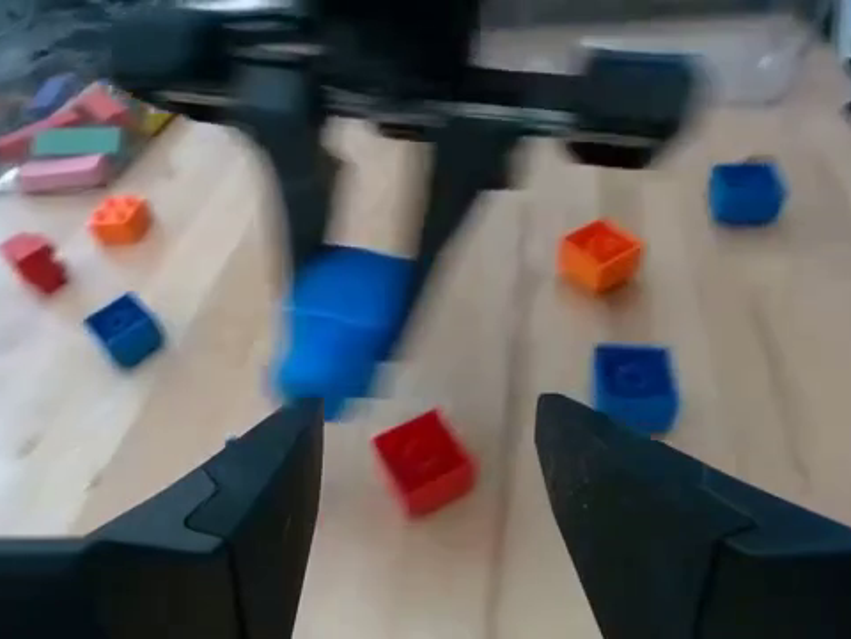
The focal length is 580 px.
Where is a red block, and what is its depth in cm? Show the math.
Position in the image: (421, 464)
Endpoints: (408, 421), (447, 505)
Apparent size = sqrt((447 - 408)^2 + (505 - 421)^2) = 93 px
Physical size: about 3.8 cm
Distance from the camera = focal length * physical size / apparent size = 580 * 3.8 / 93 = 23.7 cm
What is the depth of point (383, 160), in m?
0.440
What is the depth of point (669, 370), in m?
0.246
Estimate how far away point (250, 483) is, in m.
0.070
